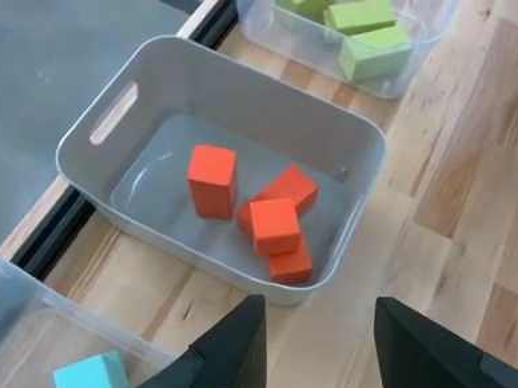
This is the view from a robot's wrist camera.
Determine the physical width of the red-orange cube at (212, 174). Use a full sentence. The width across the red-orange cube at (212, 174) works out to 33mm.
I'd like to know which is nearer the camera: the light blue block at (94, 378) or the red-orange cube at (212, 174). Use a full sentence. Of the light blue block at (94, 378) and the red-orange cube at (212, 174), nearest the camera position is the light blue block.
